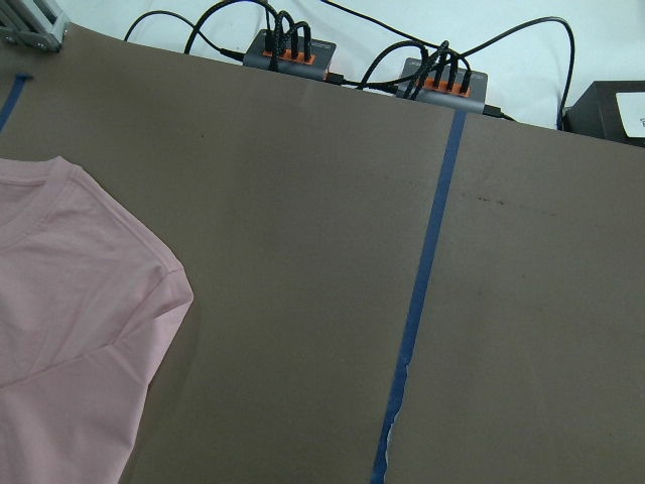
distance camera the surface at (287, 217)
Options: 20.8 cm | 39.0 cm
39.0 cm
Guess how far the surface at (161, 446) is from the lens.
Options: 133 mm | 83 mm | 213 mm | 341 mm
341 mm
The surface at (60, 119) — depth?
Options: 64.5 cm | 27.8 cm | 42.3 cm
42.3 cm
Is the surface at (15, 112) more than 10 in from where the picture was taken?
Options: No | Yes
Yes
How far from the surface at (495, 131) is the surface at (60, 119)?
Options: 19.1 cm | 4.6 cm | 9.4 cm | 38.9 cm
38.9 cm
